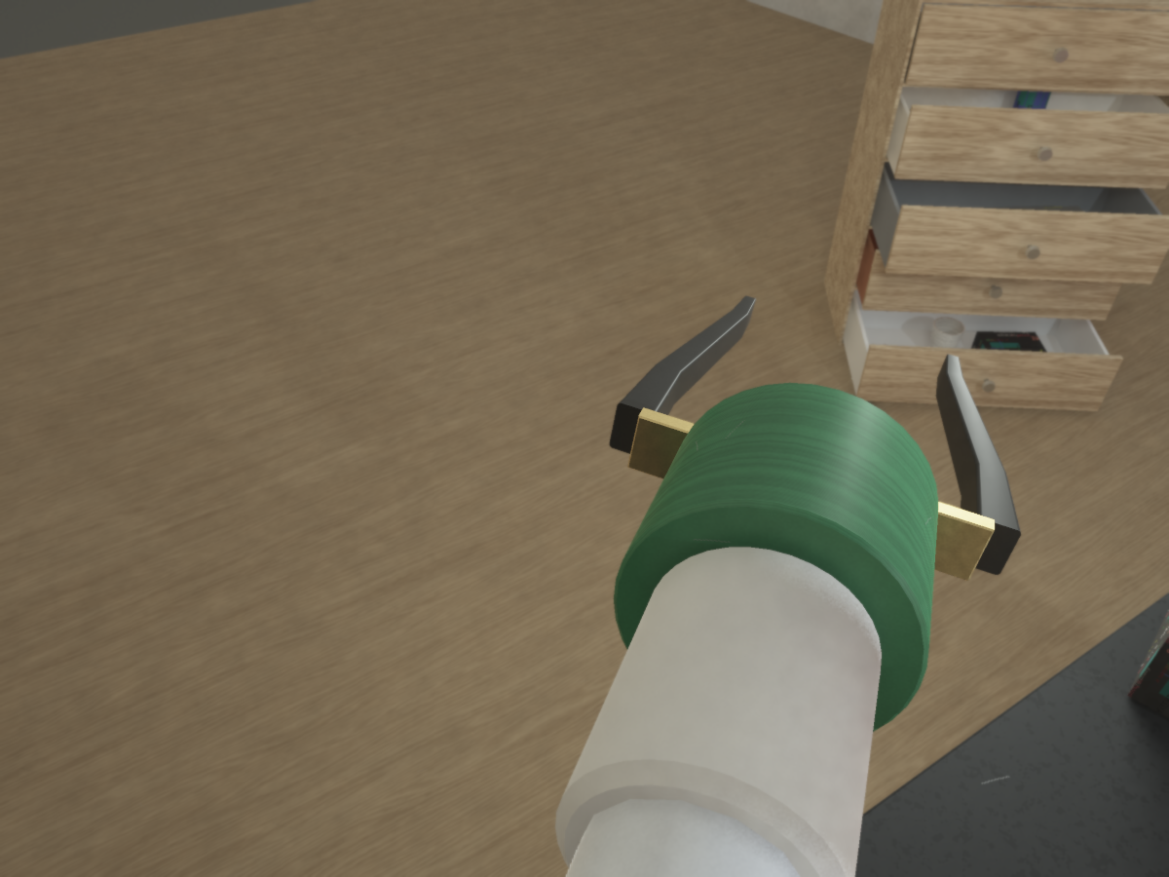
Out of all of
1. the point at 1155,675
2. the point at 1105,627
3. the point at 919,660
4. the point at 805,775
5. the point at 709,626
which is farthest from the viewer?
the point at 1105,627

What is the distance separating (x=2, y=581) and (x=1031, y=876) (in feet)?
5.980

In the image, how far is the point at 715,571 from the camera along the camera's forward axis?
0.215 metres

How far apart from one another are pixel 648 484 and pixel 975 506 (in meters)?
1.713

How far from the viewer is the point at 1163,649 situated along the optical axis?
606 millimetres

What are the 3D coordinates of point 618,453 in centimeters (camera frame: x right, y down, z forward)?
(7.2, 3.2, 206.3)

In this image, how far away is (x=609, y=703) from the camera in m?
0.197

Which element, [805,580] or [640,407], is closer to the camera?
[805,580]

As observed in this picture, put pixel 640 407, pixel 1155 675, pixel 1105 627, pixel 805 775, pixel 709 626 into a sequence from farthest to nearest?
pixel 1105 627 → pixel 1155 675 → pixel 640 407 → pixel 709 626 → pixel 805 775

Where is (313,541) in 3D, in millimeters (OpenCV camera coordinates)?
(-528, 200, 1870)

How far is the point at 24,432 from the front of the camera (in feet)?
6.866

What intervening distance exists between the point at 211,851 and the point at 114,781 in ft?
0.699

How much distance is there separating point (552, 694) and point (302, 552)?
579 millimetres

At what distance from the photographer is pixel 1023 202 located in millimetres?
2176

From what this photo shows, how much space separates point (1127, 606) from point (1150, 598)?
0.055m

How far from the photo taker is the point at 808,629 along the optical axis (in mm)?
199

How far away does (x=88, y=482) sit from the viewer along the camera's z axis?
198.1 centimetres

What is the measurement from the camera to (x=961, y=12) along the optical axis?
1.811 meters

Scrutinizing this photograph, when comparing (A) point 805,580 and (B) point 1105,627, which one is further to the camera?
(B) point 1105,627

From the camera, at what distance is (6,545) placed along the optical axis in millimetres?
1854

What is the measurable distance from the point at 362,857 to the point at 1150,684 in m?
1.148

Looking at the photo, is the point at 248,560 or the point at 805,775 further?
the point at 248,560

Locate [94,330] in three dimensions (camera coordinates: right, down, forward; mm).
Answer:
(-1205, -265, 2368)
